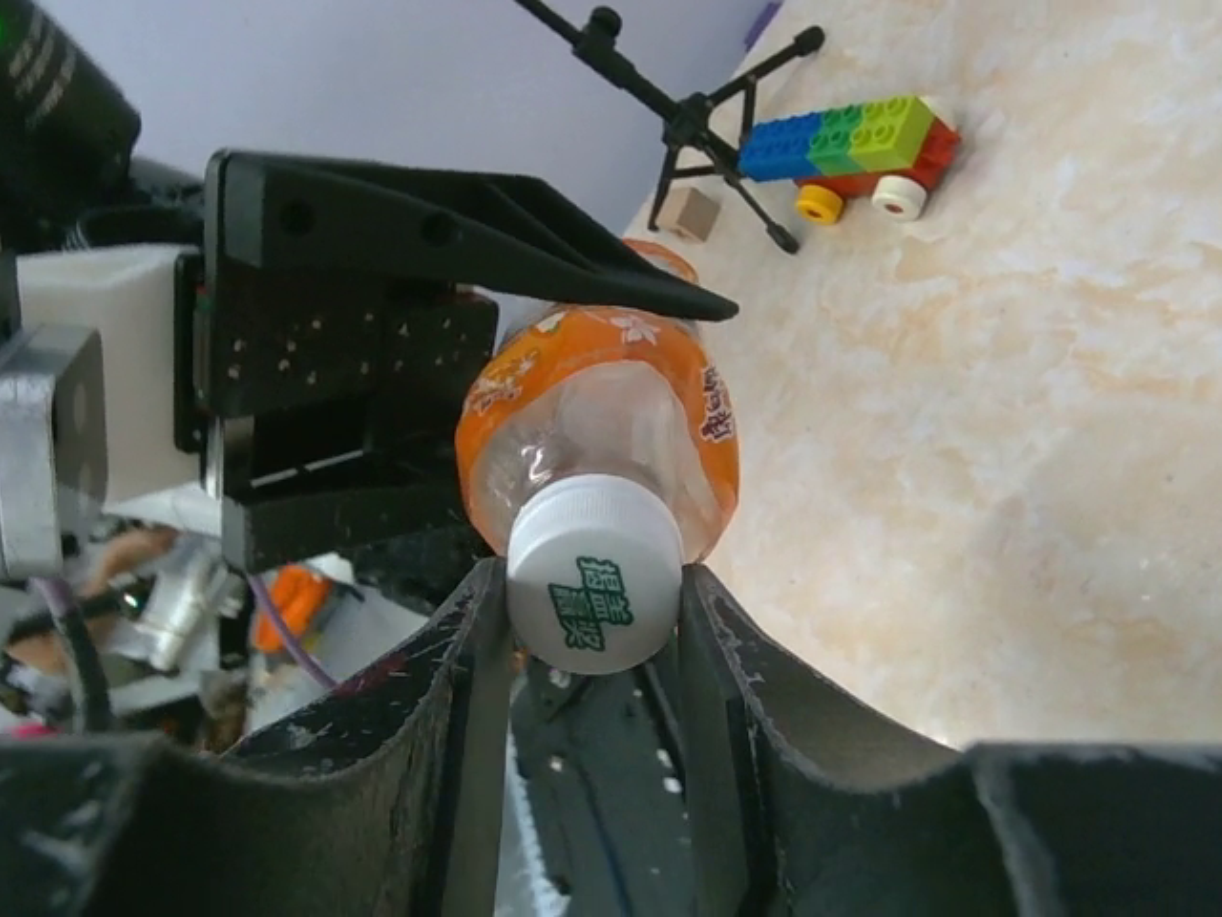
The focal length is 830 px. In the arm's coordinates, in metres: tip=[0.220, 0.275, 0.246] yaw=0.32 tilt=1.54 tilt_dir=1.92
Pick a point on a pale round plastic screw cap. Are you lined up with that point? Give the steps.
Pale round plastic screw cap: pixel (596, 539)
Going straight down, the gripper lands at: (1124, 815)
Gap right in the picture ~ 0.015 m, after correcting for the viewing angle (in raw pixels, the point is left of the landing spot)
Gap up in the picture ~ -0.005 m, after correcting for the viewing angle (in raw pixels, the point is above the landing spot)
Picture right, in the arm's axes = (cos(yaw), sin(yaw)) = (cos(0.32), sin(0.32)) = (0.949, 0.315)
Picture up, in the arm's axes = (-sin(yaw), cos(yaw)) = (-0.315, 0.949)
Move = gap right * picture right + gap up * picture up = 0.015 * (0.949, 0.315) + (-0.005) * (-0.315, 0.949) = (0.016, 0.000) m
Goal = tip + move = (0.220, 0.275) + (0.016, 0.000) = (0.236, 0.275) m
Length of the move = sqrt(0.016**2 + 0.000**2) = 0.016 m
Lined up (within 0.02 m)? 0.016 < 0.02, so yes
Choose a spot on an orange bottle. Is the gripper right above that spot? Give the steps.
Orange bottle: pixel (596, 447)
Going straight down, the gripper lands at: (1124, 815)
Gap right in the picture ~ 0.006 m, after correcting for the viewing angle (in raw pixels, the point is left of the landing spot)
Gap up in the picture ~ 0.022 m
Picture right, in the arm's axes = (cos(yaw), sin(yaw)) = (cos(0.32), sin(0.32)) = (0.949, 0.315)
Picture up, in the arm's axes = (-sin(yaw), cos(yaw)) = (-0.315, 0.949)
Move = gap right * picture right + gap up * picture up = 0.006 * (0.949, 0.315) + 0.022 * (-0.315, 0.949) = (-0.001, 0.023) m
Goal = tip + move = (0.220, 0.275) + (-0.001, 0.023) = (0.219, 0.298) m
Length of the move = sqrt((-0.001)**2 + 0.023**2) = 0.023 m
Lined up (within 0.02 m)? 0.023 >= 0.02, so no
